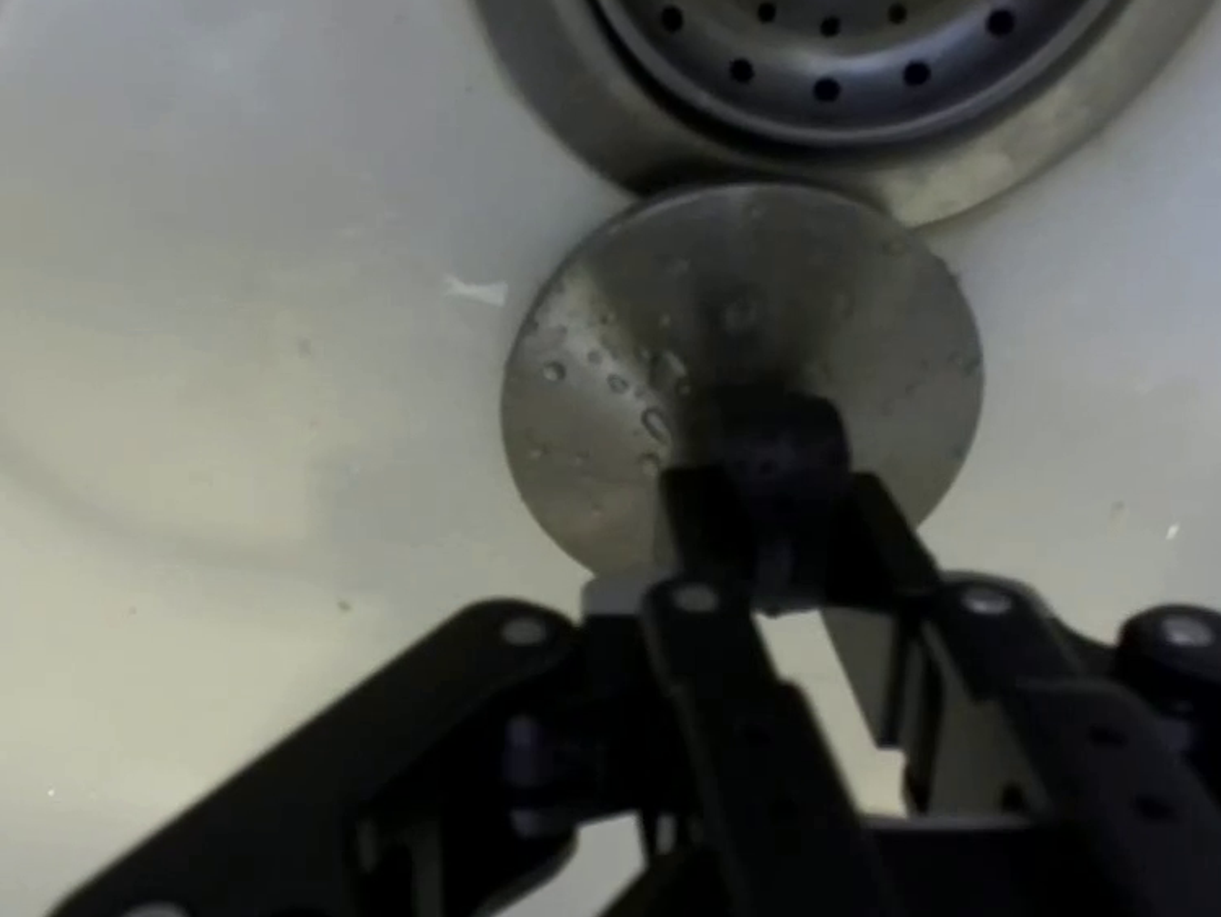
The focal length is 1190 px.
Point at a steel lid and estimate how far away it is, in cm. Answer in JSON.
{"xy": [720, 287], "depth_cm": 17.9}
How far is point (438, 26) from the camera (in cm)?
16.5
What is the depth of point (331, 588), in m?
0.219
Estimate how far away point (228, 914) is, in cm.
8.4
